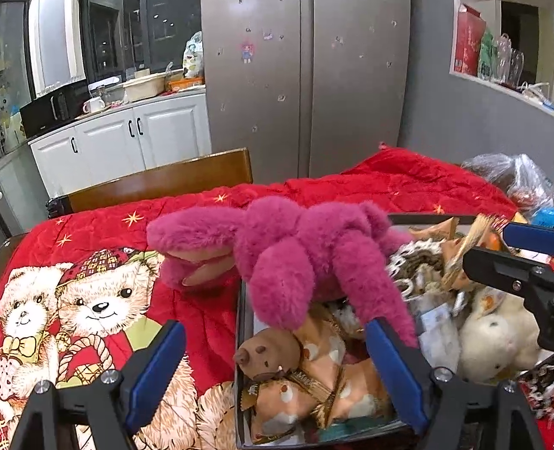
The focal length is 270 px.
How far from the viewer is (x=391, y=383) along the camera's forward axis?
0.077m

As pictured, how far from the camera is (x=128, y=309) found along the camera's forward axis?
0.217 m

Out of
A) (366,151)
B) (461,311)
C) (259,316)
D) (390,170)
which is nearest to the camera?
(259,316)

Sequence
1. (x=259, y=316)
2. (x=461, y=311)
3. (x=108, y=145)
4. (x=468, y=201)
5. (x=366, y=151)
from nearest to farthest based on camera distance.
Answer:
(x=259, y=316)
(x=461, y=311)
(x=468, y=201)
(x=366, y=151)
(x=108, y=145)

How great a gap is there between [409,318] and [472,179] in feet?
1.554

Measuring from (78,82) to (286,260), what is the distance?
198.5 cm

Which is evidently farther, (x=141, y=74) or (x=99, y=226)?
(x=141, y=74)

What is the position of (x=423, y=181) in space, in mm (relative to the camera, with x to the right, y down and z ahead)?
(257, -82, 410)

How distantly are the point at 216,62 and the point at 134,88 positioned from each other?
733 mm

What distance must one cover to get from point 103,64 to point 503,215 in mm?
2314

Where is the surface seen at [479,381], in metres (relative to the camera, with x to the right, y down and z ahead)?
(0.150, 0.110, 0.125)

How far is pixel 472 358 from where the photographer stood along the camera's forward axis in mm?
128

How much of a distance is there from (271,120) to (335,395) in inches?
42.84

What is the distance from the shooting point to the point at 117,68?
143.9cm

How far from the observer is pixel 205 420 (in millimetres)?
143

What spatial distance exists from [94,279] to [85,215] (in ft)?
0.562

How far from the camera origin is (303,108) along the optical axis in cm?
105.4

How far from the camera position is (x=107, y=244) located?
0.293m

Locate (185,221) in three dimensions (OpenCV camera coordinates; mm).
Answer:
(-58, -3, 160)

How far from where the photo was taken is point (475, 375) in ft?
0.411

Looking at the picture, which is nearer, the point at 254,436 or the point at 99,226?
the point at 254,436

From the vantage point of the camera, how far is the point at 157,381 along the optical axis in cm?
7.5

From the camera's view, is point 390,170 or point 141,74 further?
point 141,74
